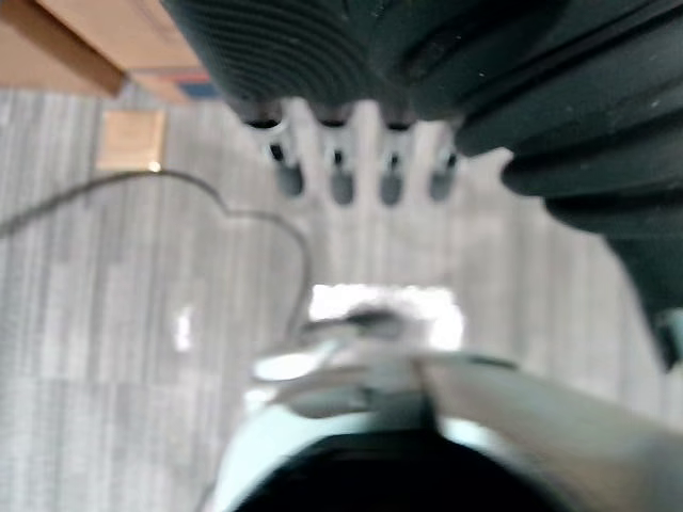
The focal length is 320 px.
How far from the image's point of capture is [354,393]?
97mm

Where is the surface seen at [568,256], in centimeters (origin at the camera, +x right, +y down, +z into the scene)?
(38.1, -1.7, 56.4)

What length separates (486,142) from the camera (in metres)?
0.072

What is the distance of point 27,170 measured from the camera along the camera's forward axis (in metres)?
0.547

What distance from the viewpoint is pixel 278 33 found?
68 mm

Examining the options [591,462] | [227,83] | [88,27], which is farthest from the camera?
[88,27]

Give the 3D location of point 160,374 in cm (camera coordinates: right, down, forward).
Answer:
(-30.8, 17.7, 52.6)

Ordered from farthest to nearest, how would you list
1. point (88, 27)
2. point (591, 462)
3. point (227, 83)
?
point (88, 27) → point (227, 83) → point (591, 462)

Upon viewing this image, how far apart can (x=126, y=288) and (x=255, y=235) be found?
22.7 cm

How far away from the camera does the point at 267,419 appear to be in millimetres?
144

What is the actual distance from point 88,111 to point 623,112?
0.758m

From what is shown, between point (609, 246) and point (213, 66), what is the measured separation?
0.379ft

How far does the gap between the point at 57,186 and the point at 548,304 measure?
0.865m

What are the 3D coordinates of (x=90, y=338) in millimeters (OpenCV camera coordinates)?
(-423, 118, 526)

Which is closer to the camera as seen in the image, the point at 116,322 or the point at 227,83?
the point at 227,83

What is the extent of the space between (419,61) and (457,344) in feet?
1.815

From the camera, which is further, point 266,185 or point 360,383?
point 266,185

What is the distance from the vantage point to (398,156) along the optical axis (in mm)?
143

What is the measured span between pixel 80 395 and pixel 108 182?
352mm

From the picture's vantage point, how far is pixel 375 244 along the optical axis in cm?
56.7

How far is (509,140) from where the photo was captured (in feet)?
0.226

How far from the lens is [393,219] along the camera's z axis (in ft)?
1.869
